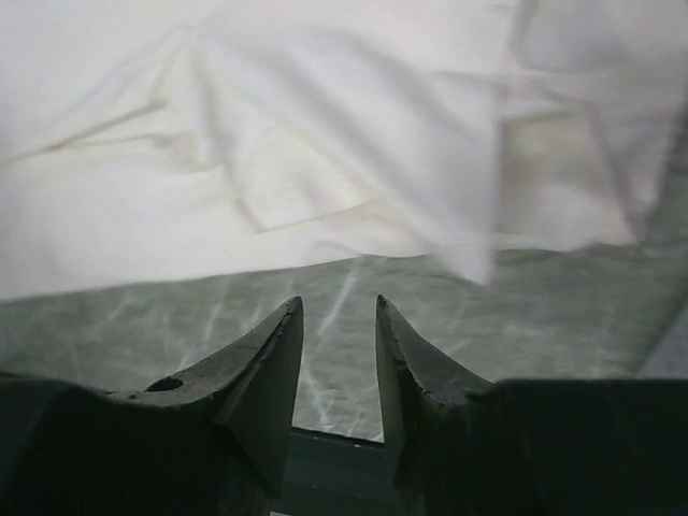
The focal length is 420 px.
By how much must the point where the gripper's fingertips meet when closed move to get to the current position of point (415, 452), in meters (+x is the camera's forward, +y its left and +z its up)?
(-0.090, -0.014, -0.009)

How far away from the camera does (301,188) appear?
25.9 centimetres

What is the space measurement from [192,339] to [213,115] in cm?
18.4

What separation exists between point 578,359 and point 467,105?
18.1 centimetres

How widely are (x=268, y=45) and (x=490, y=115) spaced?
12.6 centimetres

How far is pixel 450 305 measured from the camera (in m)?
0.279

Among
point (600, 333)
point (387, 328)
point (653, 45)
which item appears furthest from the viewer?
point (600, 333)

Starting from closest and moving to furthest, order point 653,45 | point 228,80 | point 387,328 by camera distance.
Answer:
1. point 387,328
2. point 653,45
3. point 228,80

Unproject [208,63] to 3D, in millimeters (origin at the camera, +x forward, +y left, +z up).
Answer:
(239, 83, 109)

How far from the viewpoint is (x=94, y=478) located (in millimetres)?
38

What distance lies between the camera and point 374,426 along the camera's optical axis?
34.4 centimetres

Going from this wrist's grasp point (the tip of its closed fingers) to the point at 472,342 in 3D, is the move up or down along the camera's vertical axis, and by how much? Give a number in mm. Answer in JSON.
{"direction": "down", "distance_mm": 41}

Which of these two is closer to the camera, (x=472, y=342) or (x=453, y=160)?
(x=453, y=160)

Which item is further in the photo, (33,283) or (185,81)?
(33,283)

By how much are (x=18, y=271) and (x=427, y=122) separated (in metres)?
0.352

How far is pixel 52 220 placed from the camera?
31.5 centimetres

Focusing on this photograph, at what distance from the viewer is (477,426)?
0.128 ft

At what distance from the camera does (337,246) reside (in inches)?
10.42

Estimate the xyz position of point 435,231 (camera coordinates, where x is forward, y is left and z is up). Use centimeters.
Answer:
(25.6, -5.0, 1.5)

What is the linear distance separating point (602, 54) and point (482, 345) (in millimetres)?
183

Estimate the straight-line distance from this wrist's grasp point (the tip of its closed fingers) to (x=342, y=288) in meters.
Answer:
0.142

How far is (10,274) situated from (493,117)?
397 millimetres

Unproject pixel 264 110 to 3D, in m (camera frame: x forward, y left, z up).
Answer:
(0.245, 0.051, 0.085)

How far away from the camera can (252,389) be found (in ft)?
0.260

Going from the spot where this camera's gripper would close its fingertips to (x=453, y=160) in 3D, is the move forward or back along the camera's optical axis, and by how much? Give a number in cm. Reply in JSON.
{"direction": "forward", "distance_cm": 8.8}

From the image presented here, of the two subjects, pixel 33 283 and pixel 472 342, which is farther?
pixel 33 283

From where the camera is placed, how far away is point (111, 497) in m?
0.041
